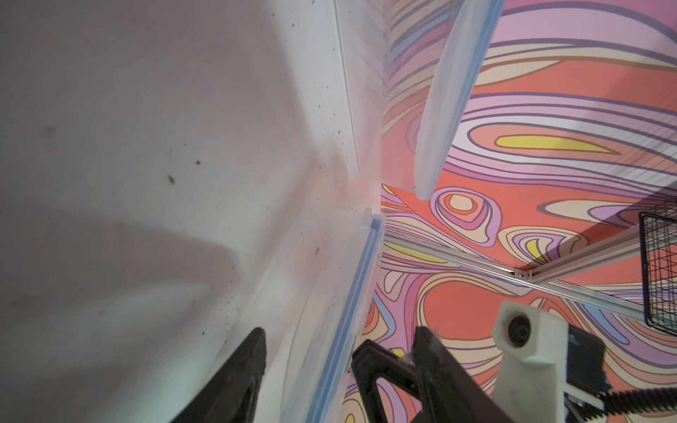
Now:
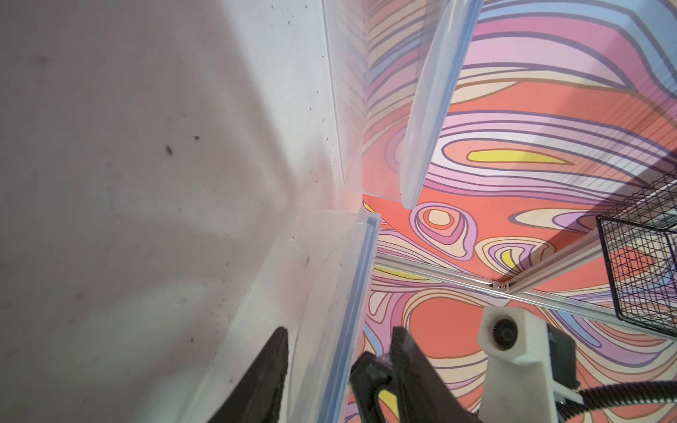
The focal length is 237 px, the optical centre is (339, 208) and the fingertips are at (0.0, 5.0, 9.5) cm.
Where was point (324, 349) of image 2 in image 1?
[319, 347]
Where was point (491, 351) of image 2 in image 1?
[504, 347]
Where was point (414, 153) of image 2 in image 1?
[430, 146]
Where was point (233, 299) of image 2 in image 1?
[241, 295]
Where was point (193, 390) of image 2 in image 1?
[206, 372]
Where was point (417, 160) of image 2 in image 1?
[433, 153]
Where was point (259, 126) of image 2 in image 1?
[262, 137]
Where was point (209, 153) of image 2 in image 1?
[211, 174]
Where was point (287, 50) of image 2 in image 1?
[292, 54]
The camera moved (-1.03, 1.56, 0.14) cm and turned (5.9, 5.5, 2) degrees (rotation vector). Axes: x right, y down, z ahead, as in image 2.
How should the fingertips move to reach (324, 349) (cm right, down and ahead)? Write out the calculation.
Match in image 1: (319, 347)
Lens distortion: small
With the camera's turn undone = (319, 347) rotated by (-5.9, -5.5, -2) degrees = (299, 385)
Disparity in y = 385 - 349 = 36 px
Pixels from centre = 385 - 208 = 177 px
Depth = (focal length * move down - pixels from centre * move ahead) / disparity = (237 * 1.56 - 177 * 0.14) / 36 = (369.72 - 24.78) / 36 = 344.94 / 36 = 9.6 cm
Right of the camera ≈ -0.6 cm
Down from the camera ≈ 5.4 cm
Offset = (right, down, depth) - fingertips = (-0.6, 5.4, 9.6) - (0.0, 5.0, 9.5) = (-0.6, 0.4, 0.1) cm
Between the fingers? yes
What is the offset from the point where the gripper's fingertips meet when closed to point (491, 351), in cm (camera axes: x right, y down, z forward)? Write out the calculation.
Match in image 1: (504, 347)
Lens distortion: small, but non-square pixels can throw off triangulation
Depth by eye ≈ 17.2 cm
Right of the camera ≈ 11.0 cm
Down from the camera ≈ 9.8 cm
Offset = (right, down, depth) - fingertips = (11.0, 9.8, 17.2) - (0.0, 5.0, 9.5) = (11.0, 4.8, 7.7) cm
Between the fingers? no
